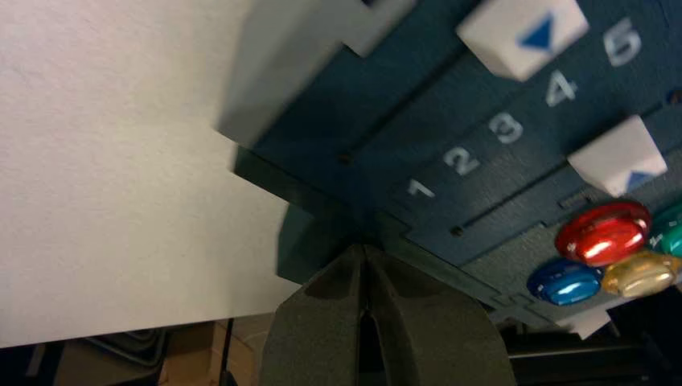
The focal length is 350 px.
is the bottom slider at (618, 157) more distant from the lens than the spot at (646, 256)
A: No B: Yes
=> A
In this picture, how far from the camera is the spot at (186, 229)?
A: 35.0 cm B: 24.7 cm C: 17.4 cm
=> B
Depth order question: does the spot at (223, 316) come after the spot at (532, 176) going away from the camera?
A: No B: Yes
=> B
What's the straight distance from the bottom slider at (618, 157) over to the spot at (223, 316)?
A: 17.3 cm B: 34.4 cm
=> B
